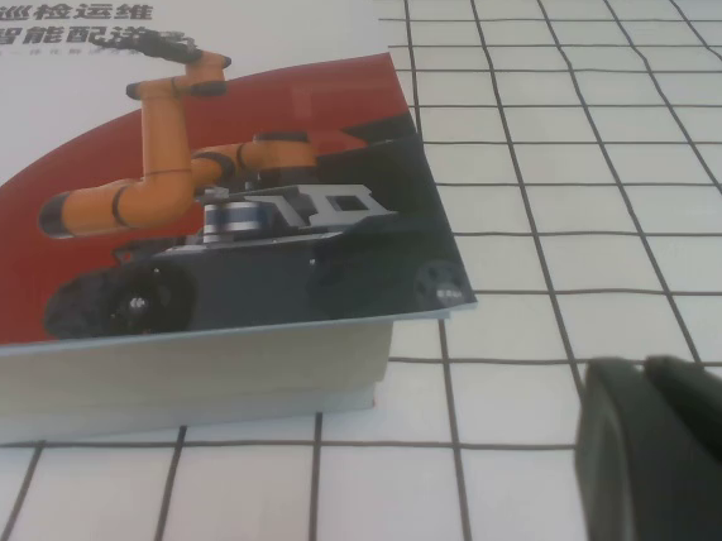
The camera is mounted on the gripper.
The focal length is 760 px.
Query: Is the surface at (52, 96) farther from the camera than the surface at (507, 8), or is it the other way around?
Result: The surface at (507, 8).
Query: please estimate depth for the surface at (406, 244)
Result: 25.5 cm.
Query: i need the depth for the surface at (285, 274)
Result: 24.2 cm.
Query: Which is nearer to the camera, would you say: the surface at (37, 340) or the surface at (483, 415)?
Result: The surface at (37, 340).
